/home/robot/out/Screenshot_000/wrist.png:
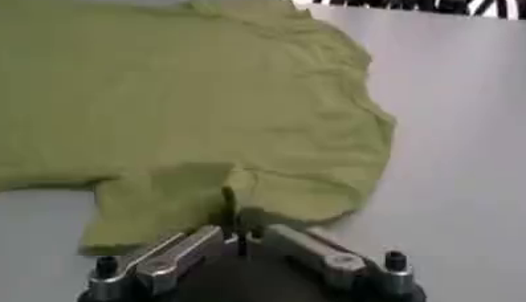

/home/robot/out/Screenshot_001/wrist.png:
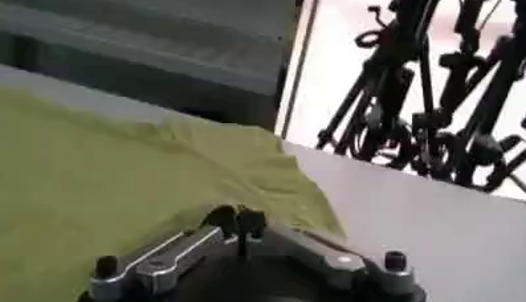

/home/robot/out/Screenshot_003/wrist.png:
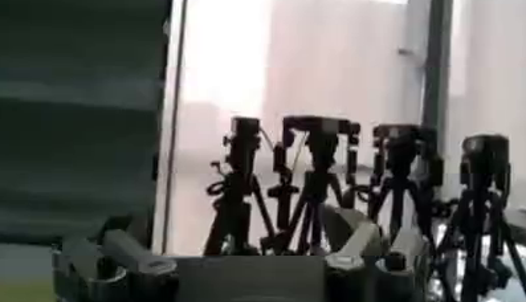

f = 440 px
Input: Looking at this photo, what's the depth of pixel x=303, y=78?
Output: 71.0 in
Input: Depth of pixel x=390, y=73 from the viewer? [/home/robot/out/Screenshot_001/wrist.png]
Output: 38.2 in
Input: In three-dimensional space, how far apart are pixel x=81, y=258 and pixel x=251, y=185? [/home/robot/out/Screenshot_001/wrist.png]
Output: 7.5 in
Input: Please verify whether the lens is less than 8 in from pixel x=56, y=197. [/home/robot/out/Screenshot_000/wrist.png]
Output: No
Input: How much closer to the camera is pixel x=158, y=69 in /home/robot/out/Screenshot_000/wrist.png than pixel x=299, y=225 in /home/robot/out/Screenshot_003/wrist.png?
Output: 36.7 in
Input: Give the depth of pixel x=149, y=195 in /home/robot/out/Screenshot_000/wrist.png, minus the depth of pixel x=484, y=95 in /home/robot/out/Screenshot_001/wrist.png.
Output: -30.3 in
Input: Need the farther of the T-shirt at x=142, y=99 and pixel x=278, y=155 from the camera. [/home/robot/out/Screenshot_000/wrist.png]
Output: The T-shirt at x=142, y=99
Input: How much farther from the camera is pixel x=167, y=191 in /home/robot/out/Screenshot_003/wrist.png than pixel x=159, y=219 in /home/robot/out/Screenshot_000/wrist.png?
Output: 50.3 in
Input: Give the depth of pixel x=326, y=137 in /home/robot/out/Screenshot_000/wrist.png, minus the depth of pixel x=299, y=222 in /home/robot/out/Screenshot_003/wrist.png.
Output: -40.0 in
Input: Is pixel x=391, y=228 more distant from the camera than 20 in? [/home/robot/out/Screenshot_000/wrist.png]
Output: No
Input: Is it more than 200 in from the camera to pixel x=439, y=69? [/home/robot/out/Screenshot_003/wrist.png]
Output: No
